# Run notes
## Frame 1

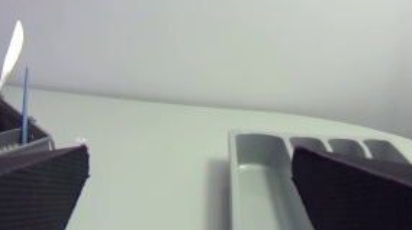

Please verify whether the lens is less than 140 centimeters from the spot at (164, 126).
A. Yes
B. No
A. Yes
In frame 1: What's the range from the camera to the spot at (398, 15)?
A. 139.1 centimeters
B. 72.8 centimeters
B. 72.8 centimeters
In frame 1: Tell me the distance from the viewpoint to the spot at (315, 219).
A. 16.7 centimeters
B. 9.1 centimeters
B. 9.1 centimeters
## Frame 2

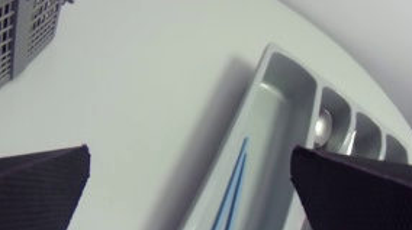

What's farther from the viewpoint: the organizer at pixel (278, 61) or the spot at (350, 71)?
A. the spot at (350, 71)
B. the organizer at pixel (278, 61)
A. the spot at (350, 71)
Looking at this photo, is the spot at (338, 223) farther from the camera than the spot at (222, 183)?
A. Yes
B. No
B. No
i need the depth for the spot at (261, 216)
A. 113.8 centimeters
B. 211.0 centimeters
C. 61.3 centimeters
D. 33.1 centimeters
D. 33.1 centimeters
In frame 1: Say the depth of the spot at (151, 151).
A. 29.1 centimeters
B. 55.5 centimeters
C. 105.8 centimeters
B. 55.5 centimeters
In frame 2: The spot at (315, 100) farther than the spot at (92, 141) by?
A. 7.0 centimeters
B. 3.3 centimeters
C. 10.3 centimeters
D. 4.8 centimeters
C. 10.3 centimeters
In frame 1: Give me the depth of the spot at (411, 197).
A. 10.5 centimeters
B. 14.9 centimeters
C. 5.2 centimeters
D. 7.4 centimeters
C. 5.2 centimeters
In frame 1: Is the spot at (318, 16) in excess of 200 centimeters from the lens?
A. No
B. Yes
A. No
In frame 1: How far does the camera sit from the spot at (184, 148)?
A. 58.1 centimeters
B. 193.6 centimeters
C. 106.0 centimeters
A. 58.1 centimeters
